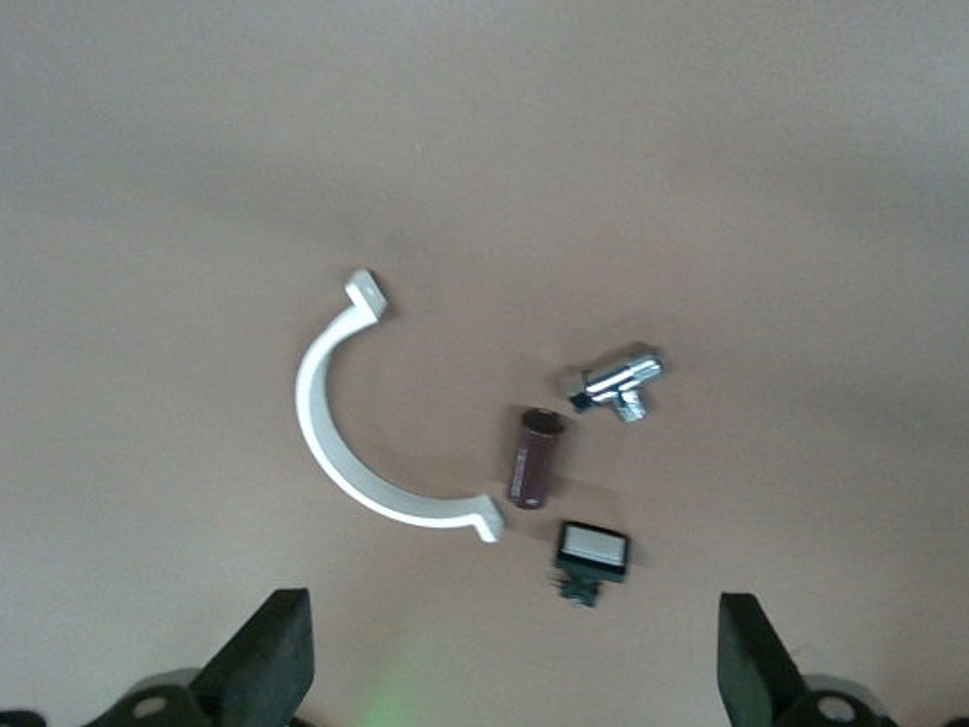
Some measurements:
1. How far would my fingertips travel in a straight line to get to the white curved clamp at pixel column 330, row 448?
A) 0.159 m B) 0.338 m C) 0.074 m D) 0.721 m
B
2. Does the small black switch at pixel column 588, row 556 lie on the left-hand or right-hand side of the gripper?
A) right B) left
A
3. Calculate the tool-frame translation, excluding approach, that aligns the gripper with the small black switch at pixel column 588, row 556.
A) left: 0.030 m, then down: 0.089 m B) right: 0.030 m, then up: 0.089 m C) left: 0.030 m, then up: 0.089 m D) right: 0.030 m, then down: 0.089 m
D
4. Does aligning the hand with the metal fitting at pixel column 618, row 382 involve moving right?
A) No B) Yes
B
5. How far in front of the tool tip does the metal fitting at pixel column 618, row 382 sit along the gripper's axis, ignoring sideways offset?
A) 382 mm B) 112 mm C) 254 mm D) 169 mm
C
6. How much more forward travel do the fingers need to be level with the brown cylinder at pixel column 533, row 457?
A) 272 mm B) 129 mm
A
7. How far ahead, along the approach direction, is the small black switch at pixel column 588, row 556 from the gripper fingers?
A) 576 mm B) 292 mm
B
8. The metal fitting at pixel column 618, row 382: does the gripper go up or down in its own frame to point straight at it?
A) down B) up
B
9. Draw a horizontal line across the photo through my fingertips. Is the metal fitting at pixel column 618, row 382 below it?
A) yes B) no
B
